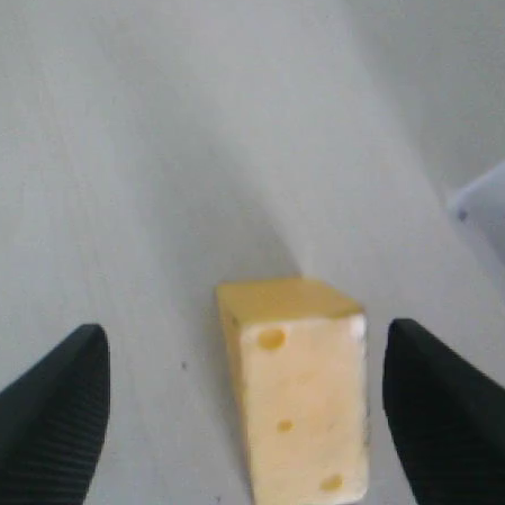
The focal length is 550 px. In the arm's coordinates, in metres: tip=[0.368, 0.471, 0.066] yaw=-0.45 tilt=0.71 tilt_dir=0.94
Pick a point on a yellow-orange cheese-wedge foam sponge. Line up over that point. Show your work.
Yellow-orange cheese-wedge foam sponge: at (305, 414)
Where the gripper would land: (217, 372)
Gap right in the image ≈ 0.019 m
Gap up in the image ≈ -0.011 m
Image right, in the arm's axes = (cos(yaw), sin(yaw)) = (cos(-0.45), sin(-0.45)) = (0.900, -0.435)
Image up, in the arm's axes = (-sin(yaw), cos(yaw)) = (0.435, 0.900)
Move = gap right × image right + gap up × image up = 0.019 × (0.900, -0.435) + (-0.011) × (0.435, 0.900) = (0.012, -0.018) m
New position = tip + move = (0.368, 0.471) + (0.012, -0.018) = (0.380, 0.453) m
Distance to move = √(0.012² + (-0.018)²) = 0.022 m
Lined up before moving (within 0.02 m)? 0.022 ≥ 0.02, so no
